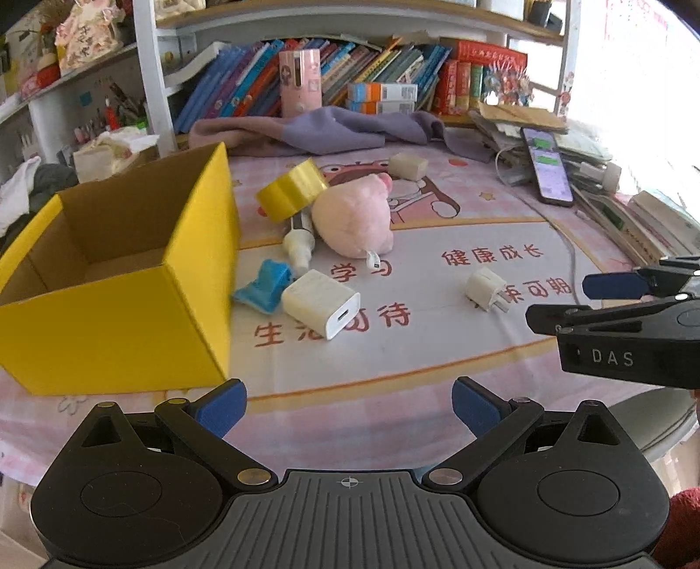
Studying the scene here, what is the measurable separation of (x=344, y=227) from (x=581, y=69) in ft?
3.95

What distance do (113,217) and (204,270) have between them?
22.3cm

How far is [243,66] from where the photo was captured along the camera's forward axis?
1.778 ft

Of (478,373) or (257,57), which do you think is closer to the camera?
(478,373)

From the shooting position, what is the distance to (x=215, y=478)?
2.40 inches

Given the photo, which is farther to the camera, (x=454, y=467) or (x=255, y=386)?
(x=255, y=386)

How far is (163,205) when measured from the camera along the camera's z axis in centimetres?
31.8

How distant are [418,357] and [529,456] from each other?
191 mm

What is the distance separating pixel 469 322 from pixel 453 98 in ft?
2.31

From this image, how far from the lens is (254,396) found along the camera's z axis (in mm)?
225

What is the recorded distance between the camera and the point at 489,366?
0.24 m

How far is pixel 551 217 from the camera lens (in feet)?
1.37

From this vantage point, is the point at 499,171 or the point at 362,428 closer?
the point at 362,428

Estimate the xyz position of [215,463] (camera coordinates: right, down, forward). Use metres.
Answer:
(-0.031, 0.036, 0.063)

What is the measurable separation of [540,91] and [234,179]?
0.80 meters

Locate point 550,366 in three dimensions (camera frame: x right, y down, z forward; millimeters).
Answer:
(171, 55, 240)

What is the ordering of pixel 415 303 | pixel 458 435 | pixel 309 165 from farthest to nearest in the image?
pixel 309 165 > pixel 415 303 > pixel 458 435

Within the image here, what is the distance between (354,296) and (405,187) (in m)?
0.27

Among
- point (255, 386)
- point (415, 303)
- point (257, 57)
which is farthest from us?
point (257, 57)

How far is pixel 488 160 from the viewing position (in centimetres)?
56.0

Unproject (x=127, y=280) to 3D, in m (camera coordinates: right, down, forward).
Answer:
(-0.120, -0.012, 0.145)

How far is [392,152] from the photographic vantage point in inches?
22.25

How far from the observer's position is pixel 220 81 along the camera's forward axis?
55.5 cm
